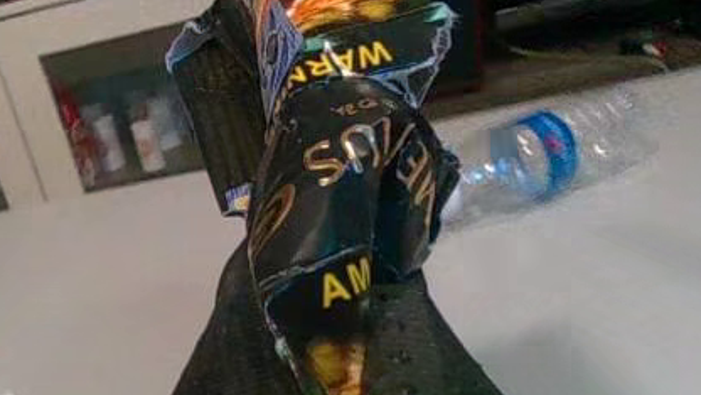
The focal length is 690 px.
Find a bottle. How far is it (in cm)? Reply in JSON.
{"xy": [582, 139], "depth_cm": 41.7}
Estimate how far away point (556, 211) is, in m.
0.38
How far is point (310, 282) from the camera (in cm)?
6.4
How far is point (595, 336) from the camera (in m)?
0.28
